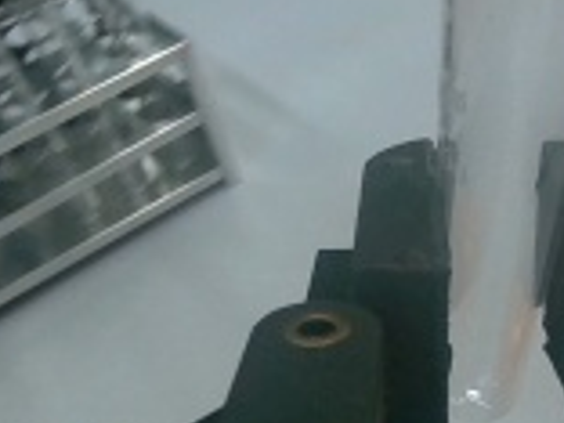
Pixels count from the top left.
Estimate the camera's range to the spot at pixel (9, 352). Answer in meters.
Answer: 0.320 m
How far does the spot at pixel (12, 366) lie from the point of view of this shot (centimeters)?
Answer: 31.4 cm
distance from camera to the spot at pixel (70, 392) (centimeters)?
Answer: 29.8 cm
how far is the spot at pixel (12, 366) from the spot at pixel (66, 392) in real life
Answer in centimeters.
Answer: 2.9 cm
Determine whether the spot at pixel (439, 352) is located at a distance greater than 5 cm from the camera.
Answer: yes
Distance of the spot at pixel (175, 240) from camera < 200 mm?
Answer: no
